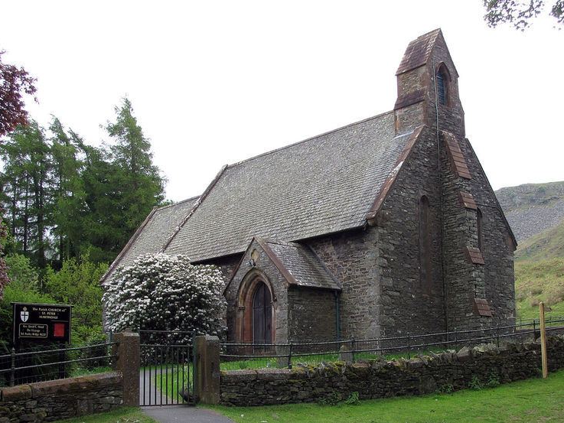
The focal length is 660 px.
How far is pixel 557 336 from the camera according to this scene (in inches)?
799

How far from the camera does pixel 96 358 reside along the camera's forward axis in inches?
538

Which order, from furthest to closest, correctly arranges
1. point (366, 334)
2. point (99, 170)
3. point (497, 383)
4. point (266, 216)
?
point (99, 170) > point (266, 216) > point (366, 334) > point (497, 383)

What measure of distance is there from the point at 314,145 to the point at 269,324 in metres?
10.7

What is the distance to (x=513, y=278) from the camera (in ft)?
94.3

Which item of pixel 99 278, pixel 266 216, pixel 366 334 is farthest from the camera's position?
pixel 99 278

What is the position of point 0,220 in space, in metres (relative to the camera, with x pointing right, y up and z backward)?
(-6.65, -0.22, -15.61)

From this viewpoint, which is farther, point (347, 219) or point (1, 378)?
point (347, 219)

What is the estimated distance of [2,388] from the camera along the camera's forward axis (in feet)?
43.4

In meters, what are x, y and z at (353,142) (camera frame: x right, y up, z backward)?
(3.29, 3.18, -30.52)

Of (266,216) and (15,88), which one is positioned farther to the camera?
(266,216)

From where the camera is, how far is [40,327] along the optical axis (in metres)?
15.6

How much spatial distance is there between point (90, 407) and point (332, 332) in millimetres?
12095

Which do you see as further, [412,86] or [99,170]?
[99,170]

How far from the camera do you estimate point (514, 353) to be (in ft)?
62.5

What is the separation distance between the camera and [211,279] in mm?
27436

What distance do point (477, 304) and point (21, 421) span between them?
1713 cm

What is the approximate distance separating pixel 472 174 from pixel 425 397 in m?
14.0

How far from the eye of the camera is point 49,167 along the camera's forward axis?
54145 mm

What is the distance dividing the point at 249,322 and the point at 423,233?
307 inches

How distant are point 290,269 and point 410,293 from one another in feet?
15.5

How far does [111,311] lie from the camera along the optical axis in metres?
28.2

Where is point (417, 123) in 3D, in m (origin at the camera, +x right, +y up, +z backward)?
(5.64, 3.66, -27.50)
